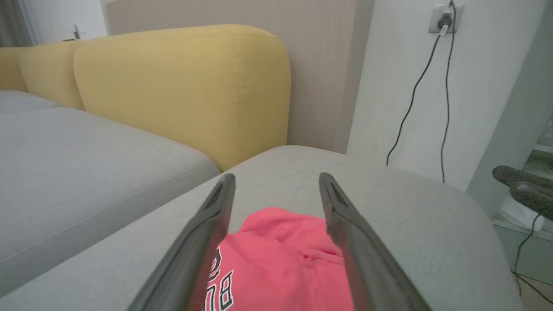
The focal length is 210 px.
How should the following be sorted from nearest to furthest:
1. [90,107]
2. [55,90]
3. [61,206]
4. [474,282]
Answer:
[474,282]
[61,206]
[90,107]
[55,90]

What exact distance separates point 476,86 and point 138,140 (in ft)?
3.80

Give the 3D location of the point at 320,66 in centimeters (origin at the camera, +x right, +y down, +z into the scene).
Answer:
(14.9, -33.9, 71.8)

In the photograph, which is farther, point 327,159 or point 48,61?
point 48,61

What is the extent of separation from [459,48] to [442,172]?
18.72 inches

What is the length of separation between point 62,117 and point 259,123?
0.85 meters

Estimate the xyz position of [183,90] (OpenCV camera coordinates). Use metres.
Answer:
(-0.285, -0.227, 0.636)

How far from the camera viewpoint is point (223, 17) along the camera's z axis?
0.84 m

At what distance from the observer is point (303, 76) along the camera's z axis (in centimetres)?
75.9

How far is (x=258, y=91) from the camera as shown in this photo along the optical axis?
600 millimetres

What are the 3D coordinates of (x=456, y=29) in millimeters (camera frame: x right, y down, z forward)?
(619, -471, 690)

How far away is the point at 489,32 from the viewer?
656mm

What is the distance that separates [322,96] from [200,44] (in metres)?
0.42

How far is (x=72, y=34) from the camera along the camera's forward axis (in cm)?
153.5

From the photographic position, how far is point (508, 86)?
2.216ft

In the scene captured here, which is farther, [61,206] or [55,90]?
[55,90]

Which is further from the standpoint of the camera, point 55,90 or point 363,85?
point 55,90

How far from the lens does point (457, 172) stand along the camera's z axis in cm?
84.5

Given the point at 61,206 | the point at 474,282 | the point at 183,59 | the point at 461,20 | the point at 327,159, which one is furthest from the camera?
the point at 461,20

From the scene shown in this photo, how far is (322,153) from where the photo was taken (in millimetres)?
570

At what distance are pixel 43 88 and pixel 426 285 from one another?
218.8cm

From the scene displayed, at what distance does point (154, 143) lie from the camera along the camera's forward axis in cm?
61.9

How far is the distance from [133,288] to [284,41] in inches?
31.61
